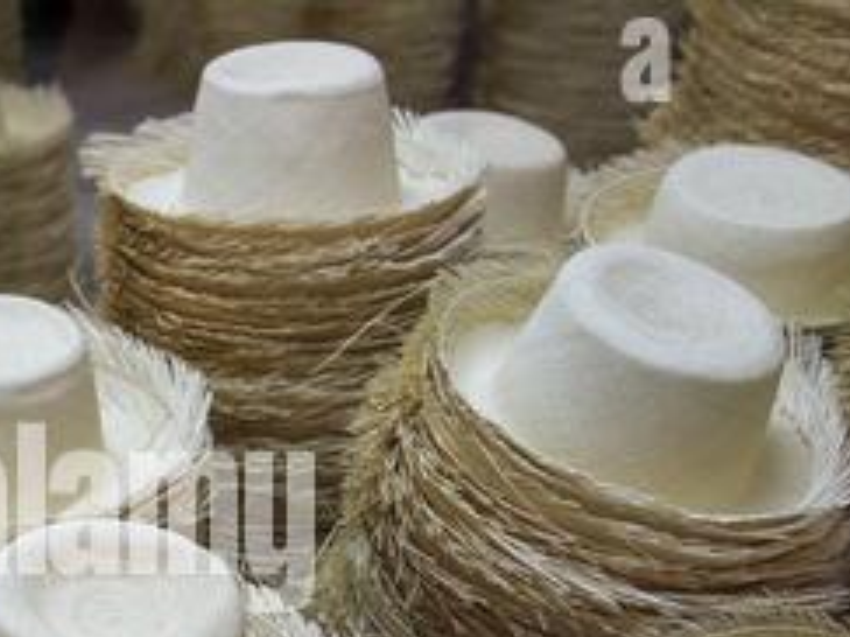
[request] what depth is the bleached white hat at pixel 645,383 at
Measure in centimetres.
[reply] 192.3
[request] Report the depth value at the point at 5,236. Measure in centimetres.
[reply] 398.6
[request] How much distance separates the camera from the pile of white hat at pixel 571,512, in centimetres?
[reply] 192.4
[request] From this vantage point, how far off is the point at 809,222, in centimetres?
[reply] 230.0
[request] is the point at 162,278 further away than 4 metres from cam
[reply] No
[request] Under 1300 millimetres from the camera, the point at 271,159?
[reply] No
